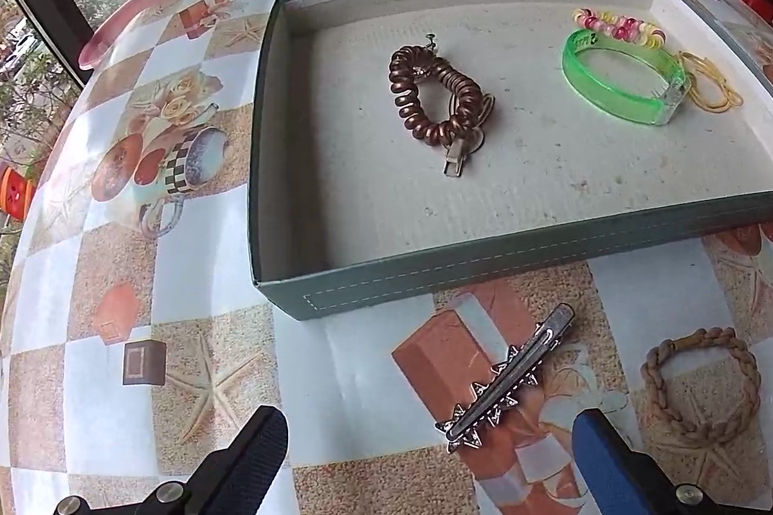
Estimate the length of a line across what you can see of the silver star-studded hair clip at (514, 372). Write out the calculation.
True size: about 6.2 cm
Edge pixels: (447, 446), (572, 310)
Apparent size = sqrt((572 - 447)^2 + (446 - 310)^2) = 185 px
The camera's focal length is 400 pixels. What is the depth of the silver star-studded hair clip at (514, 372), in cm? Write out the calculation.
Distance = focal length * true size / apparent size = 400 * 6.2 / 185 = 13.4 cm
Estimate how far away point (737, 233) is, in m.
0.152
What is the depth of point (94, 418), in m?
0.129
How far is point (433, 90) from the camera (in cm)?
18.2
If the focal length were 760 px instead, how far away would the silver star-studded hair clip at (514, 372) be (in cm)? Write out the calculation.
Distance = focal length * true size / apparent size = 760 * 6.2 / 185 = 25.5 cm
